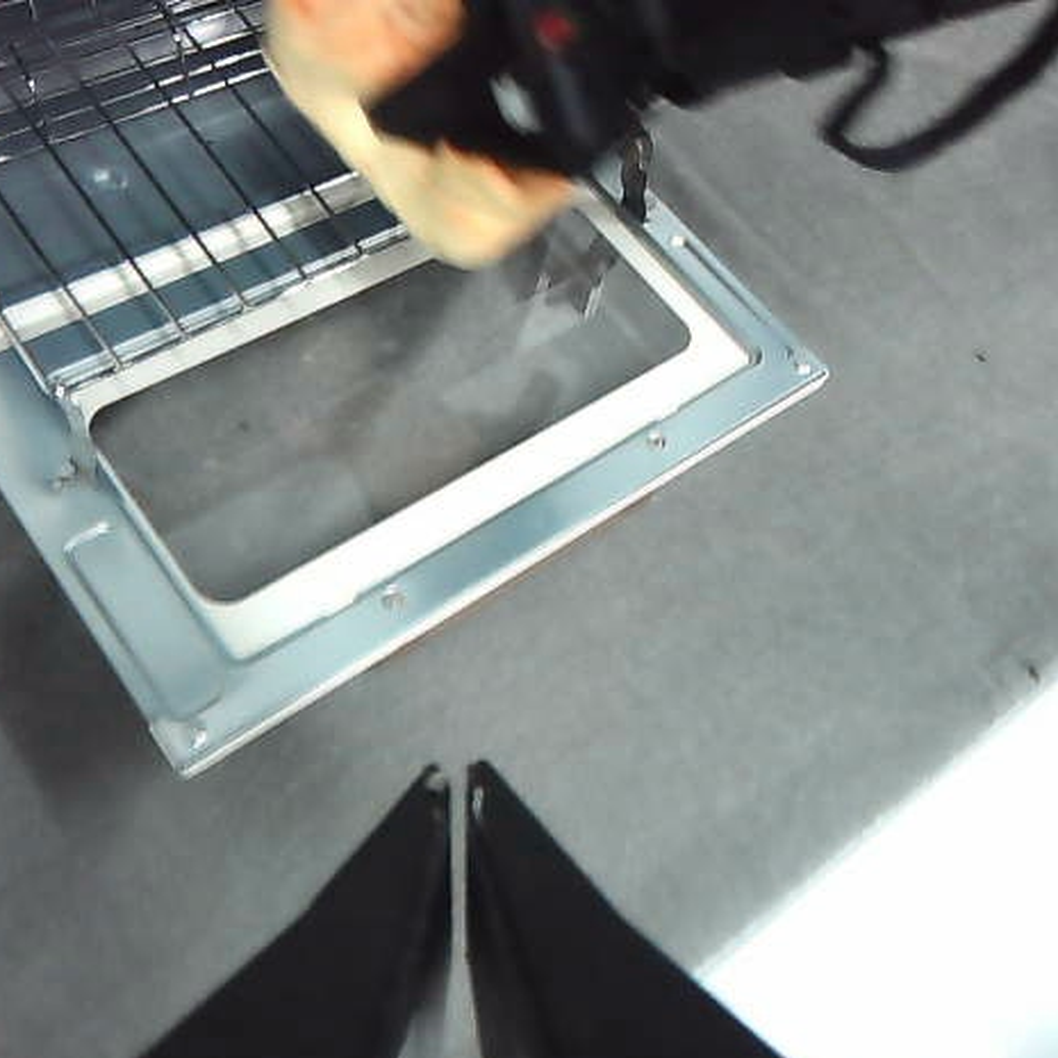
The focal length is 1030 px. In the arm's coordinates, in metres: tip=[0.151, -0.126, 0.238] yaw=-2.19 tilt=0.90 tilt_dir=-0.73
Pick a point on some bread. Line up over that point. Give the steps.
Bread: pixel (340, 55)
Where the gripper would land: (368, 994)
Error right in the image ≈ -0.025 m
Error up in the image ≈ 0.212 m
Image right, in the arm's axes = (cos(yaw), sin(yaw)) = (cos(-2.19), sin(-2.19)) = (-0.580, -0.814)
Image up, in the arm's axes = (-sin(yaw), cos(yaw)) = (0.814, -0.580)
Move = error right · image right + error up · image up = -0.025 · (-0.580, -0.814) + 0.212 · (0.814, -0.580) = (0.187, -0.103) m
New position = tip + move = (0.151, -0.126) + (0.187, -0.103) = (0.338, -0.229) m
Length of the move = √(0.187² + (-0.103)²) = 0.213 m
Lined up to begin with (within 0.02 m)? 0.213 ≥ 0.02, so no
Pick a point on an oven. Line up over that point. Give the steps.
Oven: pixel (278, 437)
Where the gripper would land: (368, 994)
Error right in the image ≈ -0.044 m
Error up in the image ≈ 0.200 m
Image right, in the arm's axes = (cos(yaw), sin(yaw)) = (cos(-2.19), sin(-2.19)) = (-0.580, -0.814)
Image up, in the arm's axes = (-sin(yaw), cos(yaw)) = (0.814, -0.580)
Move = error right · image right + error up · image up = -0.044 · (-0.580, -0.814) + 0.200 · (0.814, -0.580) = (0.188, -0.080) m
New position = tip + move = (0.151, -0.126) + (0.188, -0.080) = (0.339, -0.206) m
Length of the move = √(0.188² + (-0.080)²) = 0.204 m
Lined up to begin with (within 0.02 m)? 0.204 ≥ 0.02, so no
